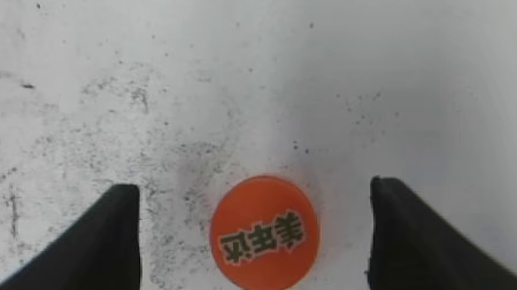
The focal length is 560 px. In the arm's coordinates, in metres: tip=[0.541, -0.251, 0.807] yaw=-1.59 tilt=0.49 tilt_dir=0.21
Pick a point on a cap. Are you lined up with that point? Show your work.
Cap: pixel (265, 234)
Where the gripper would land: (264, 213)
Offset right in the image ≈ 0.000 m
Offset up in the image ≈ -0.005 m
Image right, in the arm's axes = (cos(yaw), sin(yaw)) = (cos(-1.59), sin(-1.59)) = (-0.019, -1.000)
Image up, in the arm's axes = (-sin(yaw), cos(yaw)) = (1.000, -0.019)
Move = offset right * image right + offset up * image up = 0.000 * (-0.019, -1.000) + (-0.005) * (1.000, -0.019) = (-0.005, 0.000) m
New position = tip + move = (0.541, -0.251) + (-0.005, 0.000) = (0.536, -0.251) m
Length of the move = sqrt((-0.005)^2 + 0.000^2) = 0.005 m
Lined up (within 0.02 m)? 0.005 < 0.02, so yes
